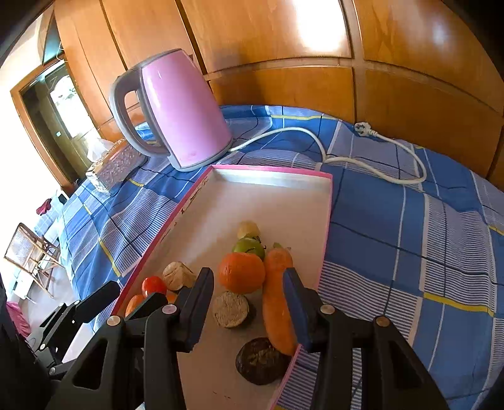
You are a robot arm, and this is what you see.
From the camera's view, does the orange located at 242,273 sit to the right or to the left of the red tomato located at 153,284? -> Right.
In terms of the image's left and right, which way does the blue checked cloth located at 382,228 go to reach the pink kettle? -> Left.
Seen from the wrist camera, is moving the tray located at 287,201 toward the red tomato located at 153,284 a move to the right or to the left? -> Left.
